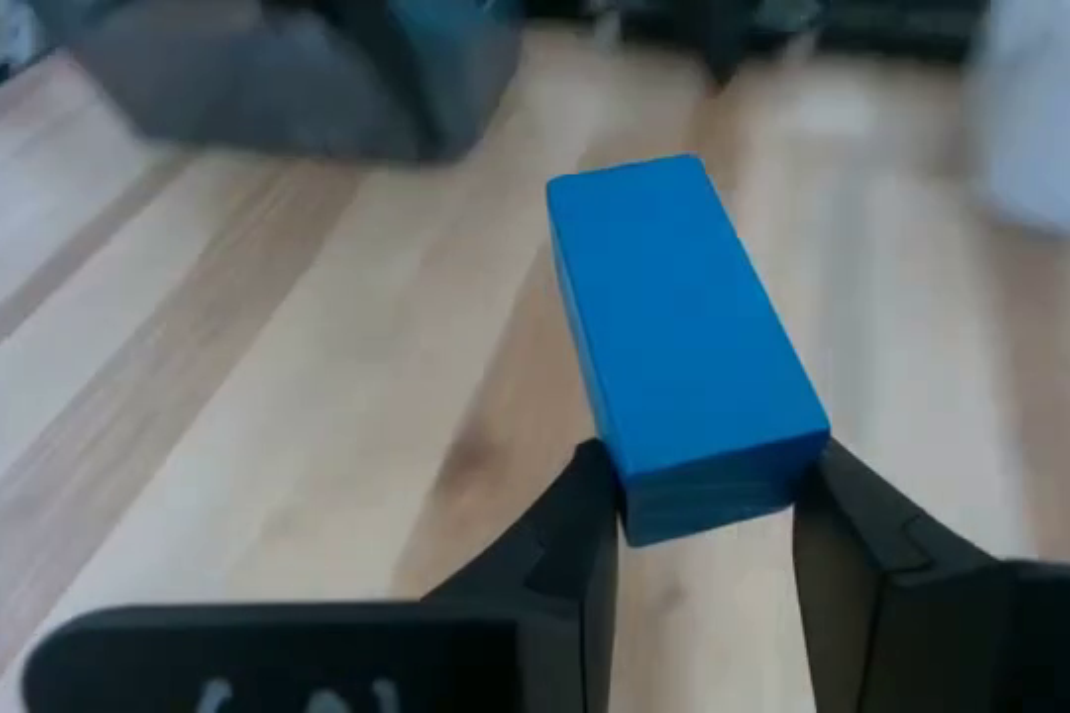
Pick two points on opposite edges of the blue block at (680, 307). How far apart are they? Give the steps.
Actual size ≈ 6.7 cm
Opposite edges: (641, 163), (738, 520)
Apparent size = √((738 − 641)² + (520 − 163)²) = 370 px
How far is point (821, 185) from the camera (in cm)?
26.6
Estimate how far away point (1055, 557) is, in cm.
17.3
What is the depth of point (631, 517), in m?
0.096
